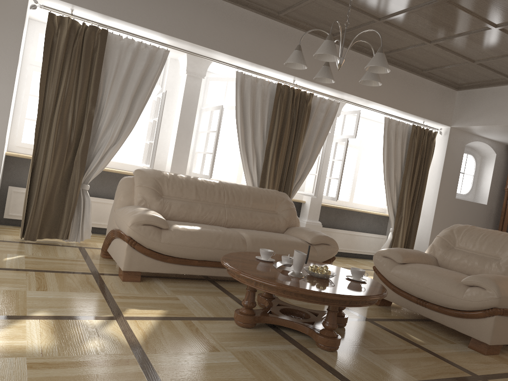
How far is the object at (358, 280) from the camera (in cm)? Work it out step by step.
Endpoints: (346, 277), (366, 281)
Actual span ~ 14.7 cm
Span in the image = sqrt((366 - 346)**2 + (281 - 277)**2) = 20 px
Focal length ~ 440 px
Depth = focal length * actual span / span in the image = 440 * 14.7 / 20 = 323.4 cm
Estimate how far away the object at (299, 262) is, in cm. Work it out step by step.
Endpoints: (302, 252), (295, 277)
Actual span ~ 17.1 cm
Span in the image = sqrt((302 - 295)**2 + (277 - 252)**2) = 26 px
Depth = focal length * actual span / span in the image = 440 * 17.1 / 26 = 289.4 cm
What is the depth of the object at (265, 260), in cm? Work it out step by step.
Endpoints: (255, 257), (275, 261)
Actual span ~ 15.0 cm
Span in the image = sqrt((275 - 255)**2 + (261 - 257)**2) = 20 px
Depth = focal length * actual span / span in the image = 440 * 15.0 / 20 = 330.0 cm
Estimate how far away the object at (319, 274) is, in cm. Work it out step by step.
Endpoints: (304, 268), (335, 275)
Actual span ~ 22.0 cm
Span in the image = sqrt((335 - 304)**2 + (275 - 268)**2) = 32 px
Depth = focal length * actual span / span in the image = 440 * 22.0 / 32 = 302.5 cm
